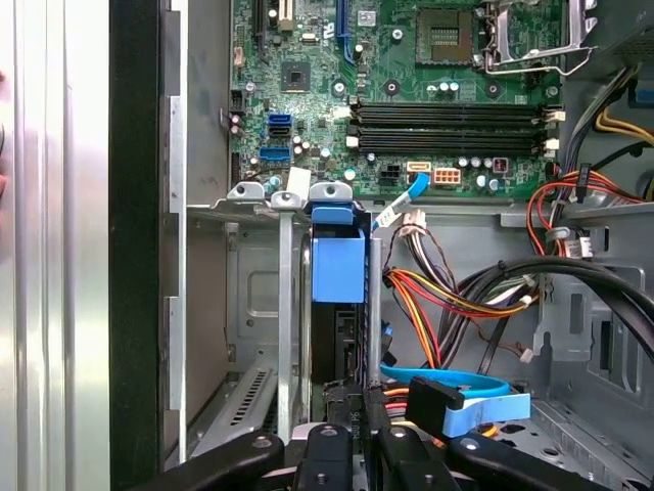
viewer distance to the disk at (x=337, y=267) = 0.165m.
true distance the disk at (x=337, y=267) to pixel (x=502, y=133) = 0.203m.
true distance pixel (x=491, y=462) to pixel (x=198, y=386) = 0.178m.
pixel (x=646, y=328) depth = 0.195m.
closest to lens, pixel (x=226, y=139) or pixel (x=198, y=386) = Pixel (x=198, y=386).
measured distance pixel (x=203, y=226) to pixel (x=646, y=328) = 0.247m.
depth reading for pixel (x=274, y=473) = 0.103m.
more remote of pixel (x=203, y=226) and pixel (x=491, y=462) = Pixel (x=203, y=226).
